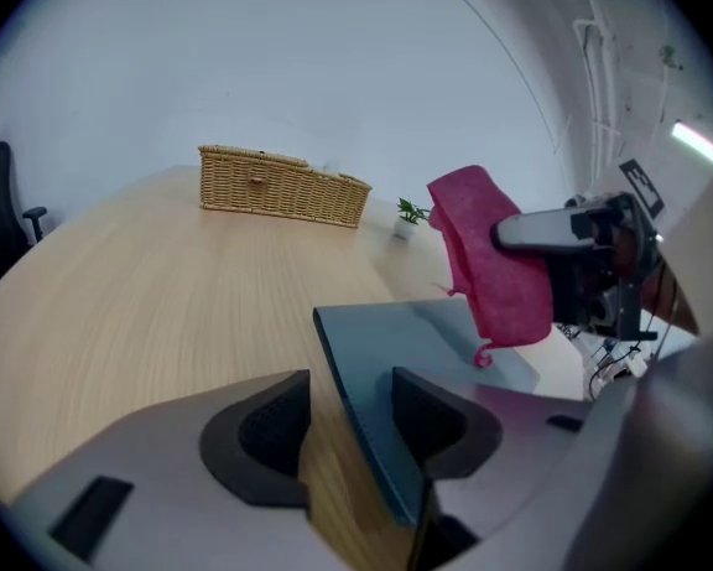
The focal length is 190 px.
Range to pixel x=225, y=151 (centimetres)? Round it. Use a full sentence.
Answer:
Pixel x=225, y=151 sits 20 centimetres from the camera.
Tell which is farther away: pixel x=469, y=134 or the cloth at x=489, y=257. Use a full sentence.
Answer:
From the camera's viewpoint, the farther of pixel x=469, y=134 and the cloth at x=489, y=257 is pixel x=469, y=134.
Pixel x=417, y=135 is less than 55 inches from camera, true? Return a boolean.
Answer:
True
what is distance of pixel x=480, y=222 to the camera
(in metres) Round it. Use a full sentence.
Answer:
Seen from the camera, pixel x=480, y=222 lies at a depth of 0.13 metres.
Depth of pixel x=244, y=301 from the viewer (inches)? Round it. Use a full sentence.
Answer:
Measured from the camera, pixel x=244, y=301 is 6 inches away.
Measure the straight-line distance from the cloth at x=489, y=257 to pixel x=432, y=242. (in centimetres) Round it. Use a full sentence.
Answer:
In the real scene, the cloth at x=489, y=257 and pixel x=432, y=242 are separated by 45 centimetres, point to point.
